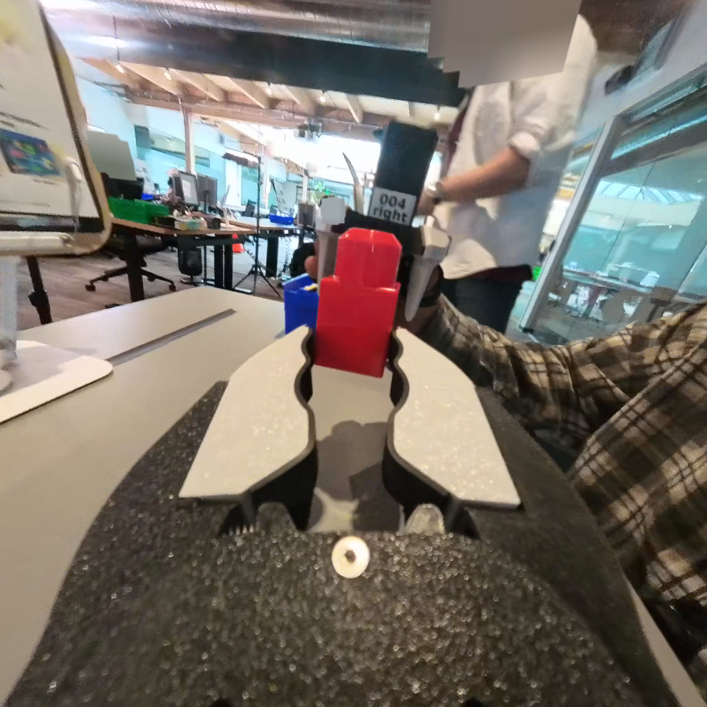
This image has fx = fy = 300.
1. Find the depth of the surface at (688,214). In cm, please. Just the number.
224.4
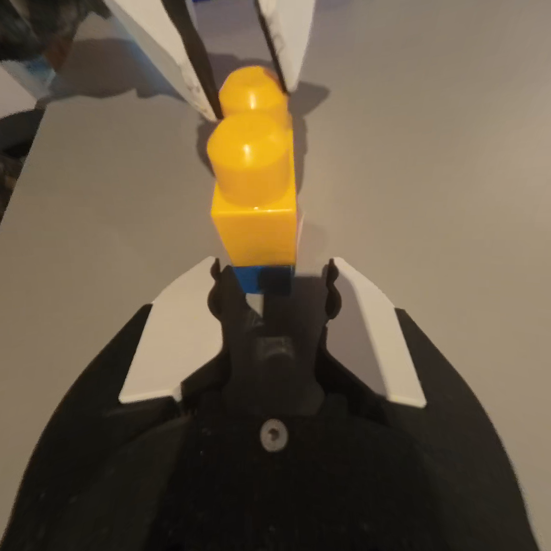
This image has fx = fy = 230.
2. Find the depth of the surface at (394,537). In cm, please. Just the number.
3.7
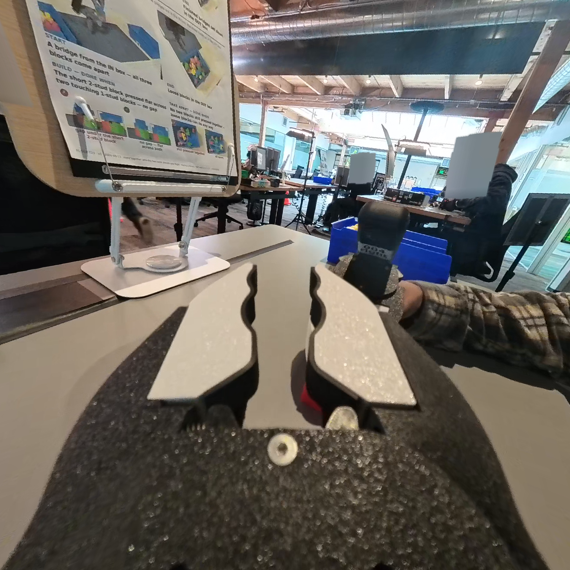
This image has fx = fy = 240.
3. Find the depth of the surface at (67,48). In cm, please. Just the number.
25.7
